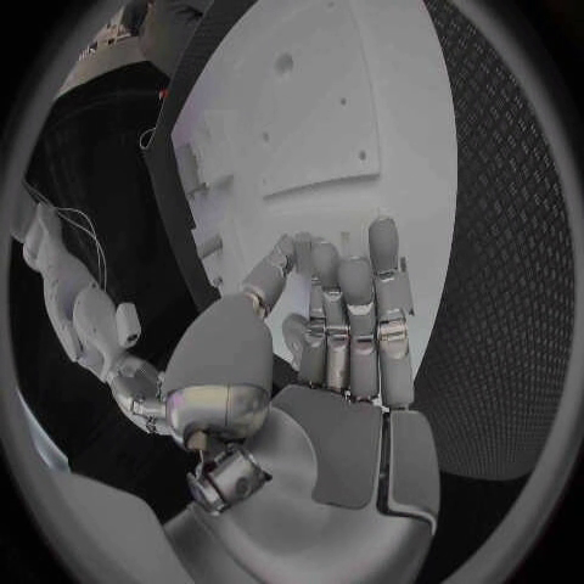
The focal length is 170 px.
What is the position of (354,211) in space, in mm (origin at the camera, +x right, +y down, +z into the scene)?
(44, -47, 112)

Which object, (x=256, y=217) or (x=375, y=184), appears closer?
(x=375, y=184)

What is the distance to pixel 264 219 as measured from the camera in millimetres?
170

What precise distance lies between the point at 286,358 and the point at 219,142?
28.4cm

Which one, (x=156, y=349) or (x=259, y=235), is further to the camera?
(x=156, y=349)

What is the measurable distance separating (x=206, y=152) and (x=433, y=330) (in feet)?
0.938

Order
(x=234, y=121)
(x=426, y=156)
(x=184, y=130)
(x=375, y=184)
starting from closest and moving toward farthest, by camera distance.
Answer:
(x=426, y=156) → (x=375, y=184) → (x=234, y=121) → (x=184, y=130)

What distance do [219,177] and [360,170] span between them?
0.152 m

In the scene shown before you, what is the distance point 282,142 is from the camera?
11.3 centimetres

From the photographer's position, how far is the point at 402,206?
0.304 feet

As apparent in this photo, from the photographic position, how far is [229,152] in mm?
152

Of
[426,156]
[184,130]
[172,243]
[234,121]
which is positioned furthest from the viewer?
[172,243]

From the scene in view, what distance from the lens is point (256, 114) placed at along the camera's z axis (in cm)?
11.3

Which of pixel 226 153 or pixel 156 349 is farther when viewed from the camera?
pixel 156 349

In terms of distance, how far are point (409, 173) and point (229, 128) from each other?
17.4cm

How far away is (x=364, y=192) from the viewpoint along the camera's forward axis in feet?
0.341

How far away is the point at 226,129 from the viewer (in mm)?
139

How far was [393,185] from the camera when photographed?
3.54 inches

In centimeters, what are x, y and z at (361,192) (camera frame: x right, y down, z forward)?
(4.8, -5.6, 10.5)

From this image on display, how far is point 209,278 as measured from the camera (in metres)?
0.315

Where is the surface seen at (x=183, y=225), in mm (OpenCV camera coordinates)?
(-283, -133, 350)

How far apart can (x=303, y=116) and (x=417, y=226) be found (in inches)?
4.00
